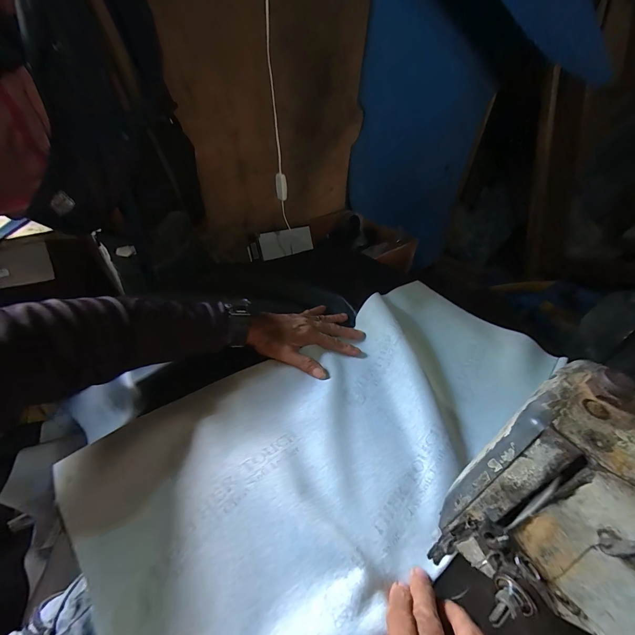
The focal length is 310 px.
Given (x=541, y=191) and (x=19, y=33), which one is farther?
(x=541, y=191)

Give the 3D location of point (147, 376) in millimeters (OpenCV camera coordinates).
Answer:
(-228, 79, 420)

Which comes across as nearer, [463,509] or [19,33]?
[463,509]

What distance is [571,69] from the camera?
158.1 centimetres

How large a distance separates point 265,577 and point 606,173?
2423mm

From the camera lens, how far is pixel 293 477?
0.33 meters

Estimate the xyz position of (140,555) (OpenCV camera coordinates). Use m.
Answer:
(-0.164, 0.221, 0.291)

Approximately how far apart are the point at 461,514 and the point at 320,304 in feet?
1.33

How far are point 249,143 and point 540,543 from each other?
912 mm

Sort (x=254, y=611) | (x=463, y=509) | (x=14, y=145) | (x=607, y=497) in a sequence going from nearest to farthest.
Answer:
(x=607, y=497) → (x=463, y=509) → (x=254, y=611) → (x=14, y=145)

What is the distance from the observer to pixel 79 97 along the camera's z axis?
0.62 m

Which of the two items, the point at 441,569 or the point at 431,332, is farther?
the point at 431,332

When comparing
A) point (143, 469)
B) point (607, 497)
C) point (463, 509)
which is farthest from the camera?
point (143, 469)

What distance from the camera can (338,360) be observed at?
0.48m

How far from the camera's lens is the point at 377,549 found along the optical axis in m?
0.30

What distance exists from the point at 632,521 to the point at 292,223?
1169 millimetres

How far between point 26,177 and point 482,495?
71.2 centimetres

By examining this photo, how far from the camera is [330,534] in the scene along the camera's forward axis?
28.9cm

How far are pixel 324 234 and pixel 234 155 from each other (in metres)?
0.52

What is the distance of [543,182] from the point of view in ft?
6.36

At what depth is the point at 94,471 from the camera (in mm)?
328

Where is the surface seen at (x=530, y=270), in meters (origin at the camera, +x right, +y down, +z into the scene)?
(1.409, -0.308, 2.076)

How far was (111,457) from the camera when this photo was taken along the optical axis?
33.7 cm
